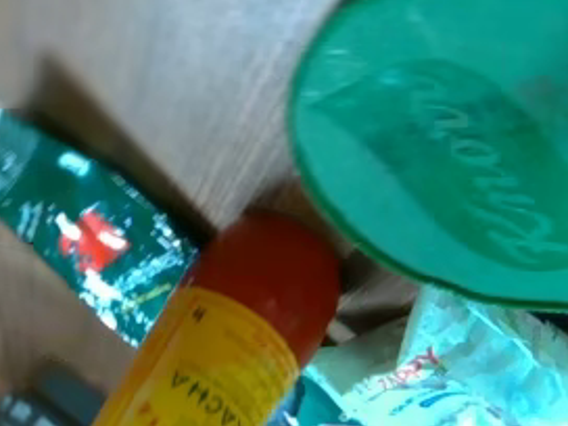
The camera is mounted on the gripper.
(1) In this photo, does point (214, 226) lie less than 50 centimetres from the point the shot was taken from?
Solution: Yes.
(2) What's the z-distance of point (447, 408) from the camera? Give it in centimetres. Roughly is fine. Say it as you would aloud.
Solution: Twenty-seven centimetres.
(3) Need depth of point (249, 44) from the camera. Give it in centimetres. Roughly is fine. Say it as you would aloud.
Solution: Twenty-three centimetres.
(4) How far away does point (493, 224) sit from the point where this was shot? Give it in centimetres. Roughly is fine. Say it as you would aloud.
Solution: Twelve centimetres.
